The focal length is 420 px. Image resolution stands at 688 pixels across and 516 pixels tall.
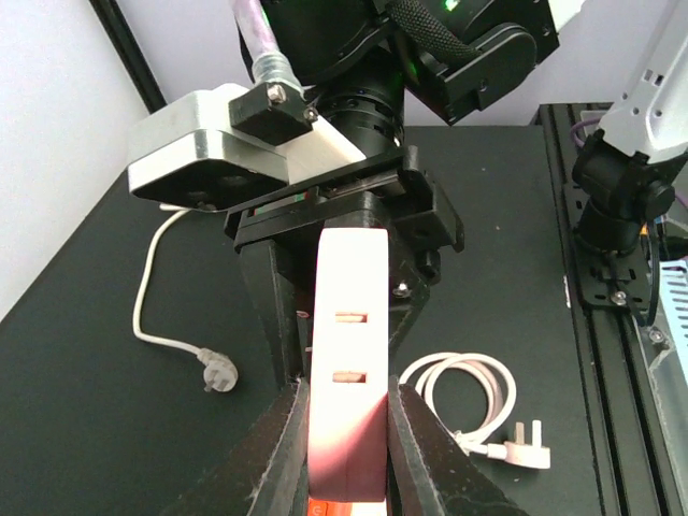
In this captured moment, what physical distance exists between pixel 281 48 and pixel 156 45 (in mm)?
721

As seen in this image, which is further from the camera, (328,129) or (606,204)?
(606,204)

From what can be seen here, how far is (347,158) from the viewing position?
0.592ft

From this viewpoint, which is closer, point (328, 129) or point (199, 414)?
point (328, 129)

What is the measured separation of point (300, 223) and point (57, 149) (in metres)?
0.67

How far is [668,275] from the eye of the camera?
0.47m

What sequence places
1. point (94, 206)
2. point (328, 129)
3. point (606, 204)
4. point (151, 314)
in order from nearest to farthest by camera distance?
point (328, 129), point (606, 204), point (151, 314), point (94, 206)

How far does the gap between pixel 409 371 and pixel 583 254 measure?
0.825ft

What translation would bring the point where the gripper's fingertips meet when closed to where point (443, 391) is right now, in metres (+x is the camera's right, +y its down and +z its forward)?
(0.098, 0.098, 0.326)

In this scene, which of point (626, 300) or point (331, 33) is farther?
point (626, 300)

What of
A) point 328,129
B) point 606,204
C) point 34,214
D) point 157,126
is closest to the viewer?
point 157,126

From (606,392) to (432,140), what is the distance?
0.45 meters

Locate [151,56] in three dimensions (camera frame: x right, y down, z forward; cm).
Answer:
(-36.3, -38.3, 78.1)

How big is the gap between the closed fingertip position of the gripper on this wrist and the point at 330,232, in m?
0.04

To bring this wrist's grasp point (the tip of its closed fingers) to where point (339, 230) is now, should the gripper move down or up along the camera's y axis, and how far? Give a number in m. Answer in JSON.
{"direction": "up", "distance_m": 0.040}

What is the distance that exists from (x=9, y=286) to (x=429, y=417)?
28.31 inches

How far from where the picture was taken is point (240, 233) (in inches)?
7.57

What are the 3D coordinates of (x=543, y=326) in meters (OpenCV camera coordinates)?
(0.214, 0.070, 0.452)

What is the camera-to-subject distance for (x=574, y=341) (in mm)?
437

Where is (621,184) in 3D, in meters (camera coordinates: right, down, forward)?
(0.265, -0.074, 0.399)

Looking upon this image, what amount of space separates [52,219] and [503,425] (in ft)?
2.30

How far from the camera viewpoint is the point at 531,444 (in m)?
0.36

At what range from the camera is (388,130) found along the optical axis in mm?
209

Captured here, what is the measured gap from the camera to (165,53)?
0.77 m

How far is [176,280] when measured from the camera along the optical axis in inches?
22.31

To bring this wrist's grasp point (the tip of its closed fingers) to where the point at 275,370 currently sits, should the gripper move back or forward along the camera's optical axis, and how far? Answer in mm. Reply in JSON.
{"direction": "forward", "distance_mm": 69}

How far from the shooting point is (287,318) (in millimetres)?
168
